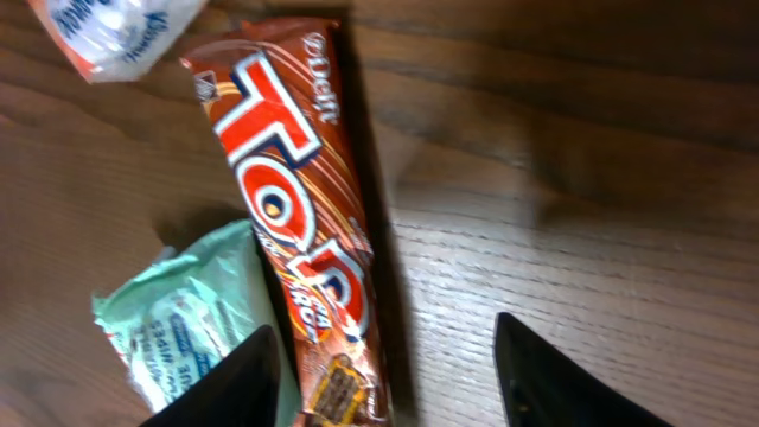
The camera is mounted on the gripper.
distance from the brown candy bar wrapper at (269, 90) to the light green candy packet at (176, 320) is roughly 94 mm
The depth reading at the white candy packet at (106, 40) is 120 mm.
